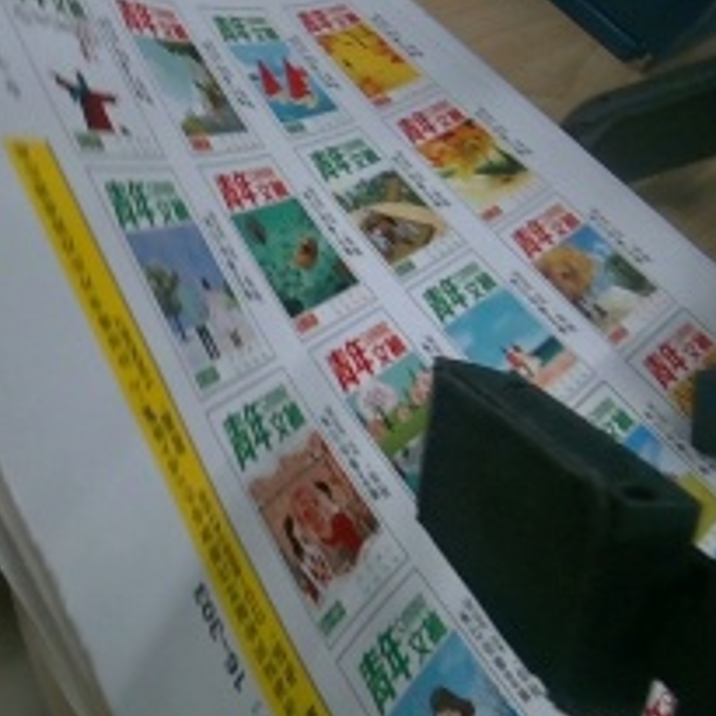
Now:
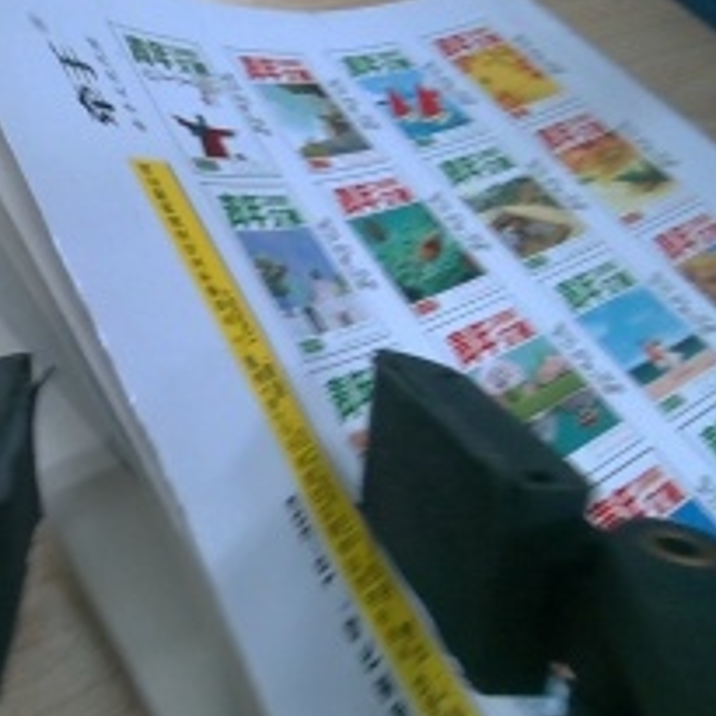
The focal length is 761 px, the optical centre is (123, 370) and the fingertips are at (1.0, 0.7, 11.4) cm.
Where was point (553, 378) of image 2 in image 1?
[425, 399]
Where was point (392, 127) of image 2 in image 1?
[265, 107]
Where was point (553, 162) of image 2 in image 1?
[415, 155]
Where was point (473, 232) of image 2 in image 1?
[345, 234]
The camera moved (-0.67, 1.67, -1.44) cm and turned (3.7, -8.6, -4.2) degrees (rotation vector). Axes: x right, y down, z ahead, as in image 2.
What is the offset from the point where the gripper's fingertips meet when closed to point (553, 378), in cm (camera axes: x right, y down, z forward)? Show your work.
Match in image 1: (425, 399)
Lens distortion: small
Without the rotation = (425, 399) rotated by (-3.7, 8.6, 4.2) degrees = (564, 481)
Parallax in y = 481 - 378 = 103 px
Pixels from centre = 481 - 370 = 111 px
Depth = (focal length * move down - pixels from centre * move ahead) / parallax = (761 * 1.67 - 111 * (-1.44)) / 103 = (1270.87 - (-159.84)) / 103 = 1430.71 / 103 = 13.9 cm
Right of the camera = (x - centre x) * depth / focal length = (553 - 123) * 13.9 / 761 = 7.9 cm
Down from the camera = (y - centre y) * depth / focal length = (378 - 370) * 13.9 / 761 = 0.1 cm
From the fingertips = (right, down, depth) - fingertips = (7.9, 0.1, 13.9) - (1.0, 0.7, 11.4) = (6.9, -0.6, 2.5) cm
Between the fingers? no
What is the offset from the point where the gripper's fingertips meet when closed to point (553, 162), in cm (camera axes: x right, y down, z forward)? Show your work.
Match in image 1: (415, 155)
Lens distortion: small
Without the rotation = (415, 155) rotated by (-3.7, 8.6, 4.2) degrees = (564, 221)
Parallax in y = 221 - 162 = 59 px
Pixels from centre = 221 - 370 = -149 px
Depth = (focal length * move down - pixels from centre * move ahead) / parallax = (761 * 1.67 - (-149) * (-1.44)) / 59 = (1270.87 - 214.56) / 59 = 1056.31 / 59 = 17.9 cm
Right of the camera ≈ 10.2 cm
Down from the camera ≈ -5.0 cm
From the fingertips = (right, down, depth) - fingertips = (10.2, -5.0, 17.9) - (1.0, 0.7, 11.4) = (9.2, -5.7, 6.5) cm
Between the fingers? no
